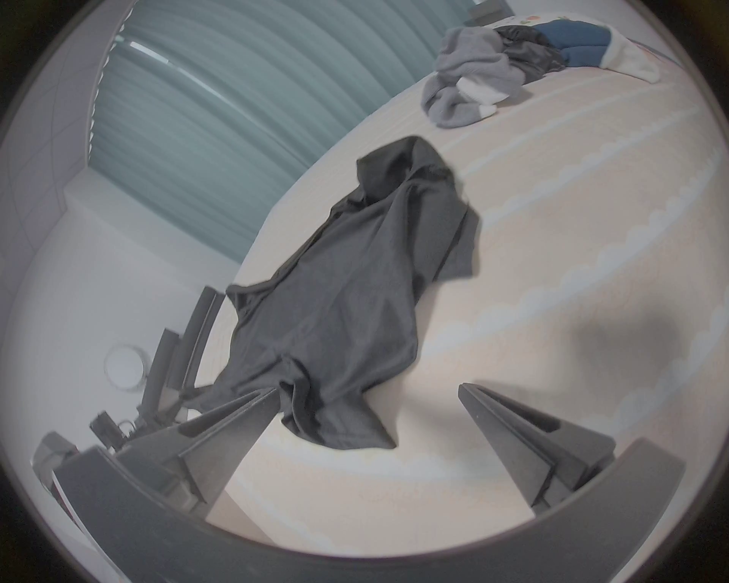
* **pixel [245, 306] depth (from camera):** 390 millimetres
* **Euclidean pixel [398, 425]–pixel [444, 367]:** 46 millimetres
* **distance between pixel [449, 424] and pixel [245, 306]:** 431 millimetres
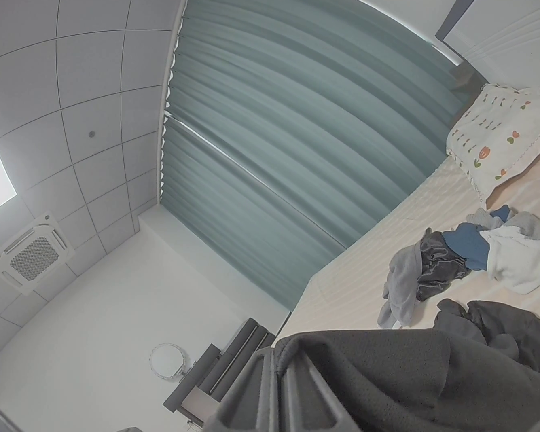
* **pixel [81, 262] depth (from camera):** 2347 millimetres
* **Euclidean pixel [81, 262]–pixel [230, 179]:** 2503 millimetres
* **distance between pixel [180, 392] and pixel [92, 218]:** 2418 millimetres
